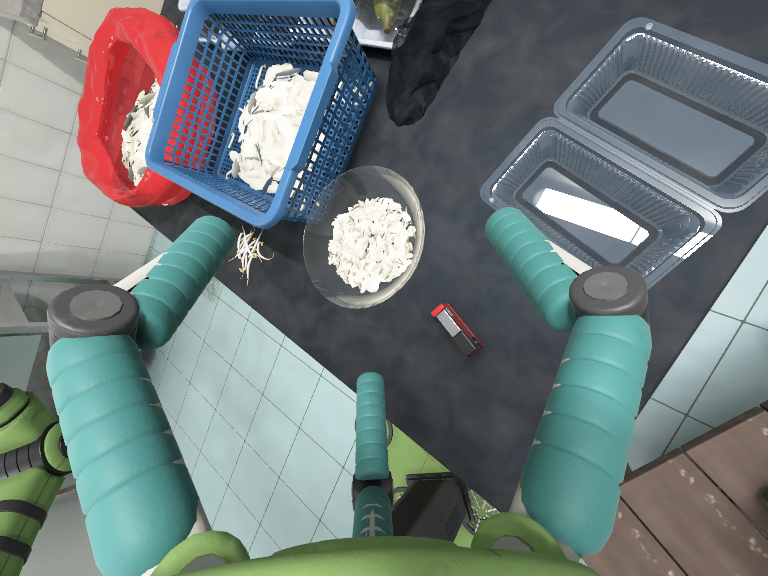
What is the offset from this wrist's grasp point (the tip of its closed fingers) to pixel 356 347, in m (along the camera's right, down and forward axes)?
(-0.031, 0.082, 0.316)

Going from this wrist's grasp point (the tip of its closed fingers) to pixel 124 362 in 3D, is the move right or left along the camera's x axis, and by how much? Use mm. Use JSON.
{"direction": "left", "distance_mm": 42}

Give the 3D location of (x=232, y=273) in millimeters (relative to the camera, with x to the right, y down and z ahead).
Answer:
(-278, -27, 584)

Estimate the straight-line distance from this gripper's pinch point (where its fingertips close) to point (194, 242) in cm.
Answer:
6.2

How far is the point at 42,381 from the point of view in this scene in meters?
2.050

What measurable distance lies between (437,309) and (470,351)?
0.059 meters

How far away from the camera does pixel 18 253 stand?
169.4 centimetres

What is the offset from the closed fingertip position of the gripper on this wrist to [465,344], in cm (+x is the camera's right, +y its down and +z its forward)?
(9.7, 6.1, 21.9)

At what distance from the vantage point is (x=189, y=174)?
0.513 m

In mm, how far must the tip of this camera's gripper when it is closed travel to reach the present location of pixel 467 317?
269

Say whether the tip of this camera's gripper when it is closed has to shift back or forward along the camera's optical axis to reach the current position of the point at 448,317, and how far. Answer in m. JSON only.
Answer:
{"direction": "forward", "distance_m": 0.232}

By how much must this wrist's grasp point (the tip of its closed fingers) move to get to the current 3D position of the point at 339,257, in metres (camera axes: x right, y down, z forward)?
(-0.054, -0.044, 0.313)

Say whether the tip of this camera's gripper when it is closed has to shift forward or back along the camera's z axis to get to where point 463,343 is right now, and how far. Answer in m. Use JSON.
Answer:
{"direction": "forward", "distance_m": 0.221}

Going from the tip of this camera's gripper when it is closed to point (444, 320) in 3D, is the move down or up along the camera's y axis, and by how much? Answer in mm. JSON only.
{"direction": "down", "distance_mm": 36}

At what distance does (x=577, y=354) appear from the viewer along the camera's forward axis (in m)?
0.063

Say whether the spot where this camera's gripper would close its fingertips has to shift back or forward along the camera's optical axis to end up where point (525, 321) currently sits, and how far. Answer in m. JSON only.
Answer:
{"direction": "forward", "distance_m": 0.215}

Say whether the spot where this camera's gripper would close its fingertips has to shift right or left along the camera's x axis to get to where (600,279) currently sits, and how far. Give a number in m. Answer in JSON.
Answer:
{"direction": "right", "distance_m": 0.054}

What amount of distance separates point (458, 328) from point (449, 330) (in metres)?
0.011

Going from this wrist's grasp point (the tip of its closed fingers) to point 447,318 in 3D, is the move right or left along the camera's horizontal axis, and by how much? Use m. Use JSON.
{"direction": "right", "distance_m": 0.080}
